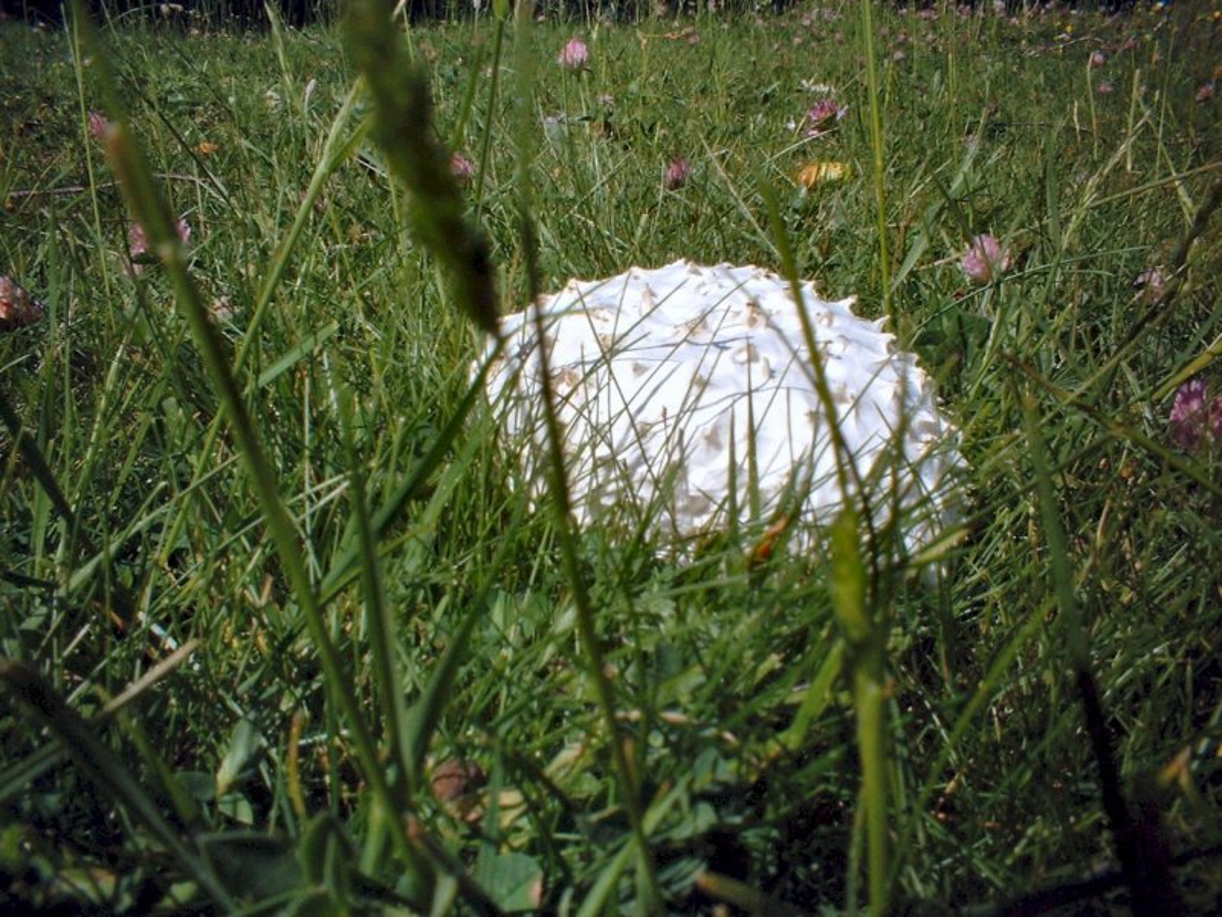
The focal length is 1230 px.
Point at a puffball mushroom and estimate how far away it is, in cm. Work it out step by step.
Pixel: (721, 404)
Opposite edges: (492, 367), (955, 450)
Size in pixels = sqrt((955 - 492)^2 + (450 - 367)^2) = 470 px
True size ≈ 15.0 cm
Depth = focal length * true size / size in pixels = 1230 * 15.0 / 470 = 39.3 cm
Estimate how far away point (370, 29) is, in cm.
17.9
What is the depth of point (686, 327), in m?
0.42
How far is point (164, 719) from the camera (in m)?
0.31
